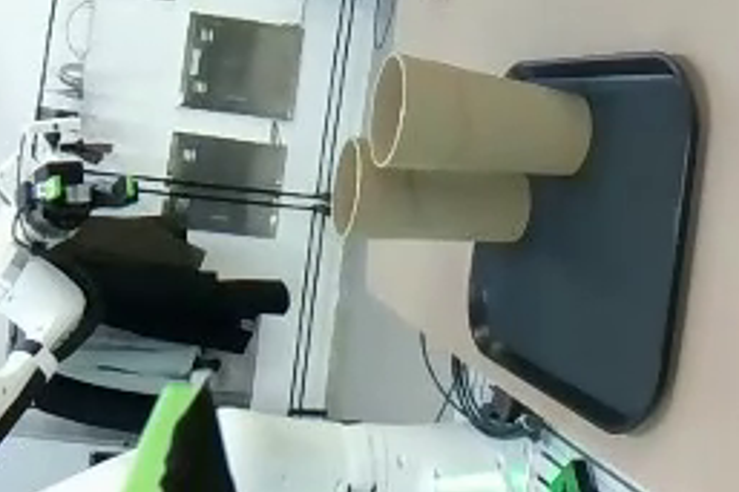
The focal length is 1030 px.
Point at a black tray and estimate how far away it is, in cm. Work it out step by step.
Location: (573, 306)
Opposite edges: (564, 405), (600, 59)
Apparent span = sqrt((600 - 564)^2 + (405 - 59)^2) = 348 px
Actual span ≈ 26.6 cm
Depth = focal length * actual span / apparent span = 1030 * 26.6 / 348 = 78.7 cm
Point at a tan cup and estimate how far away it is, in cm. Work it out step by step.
Location: (438, 113)
Opposite edges: (369, 110), (590, 121)
Apparent span = sqrt((590 - 369)^2 + (121 - 110)^2) = 221 px
Actual span ≈ 17.3 cm
Depth = focal length * actual span / apparent span = 1030 * 17.3 / 221 = 80.6 cm
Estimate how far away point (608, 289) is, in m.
0.739
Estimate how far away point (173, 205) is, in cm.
450.6
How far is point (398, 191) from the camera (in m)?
0.825
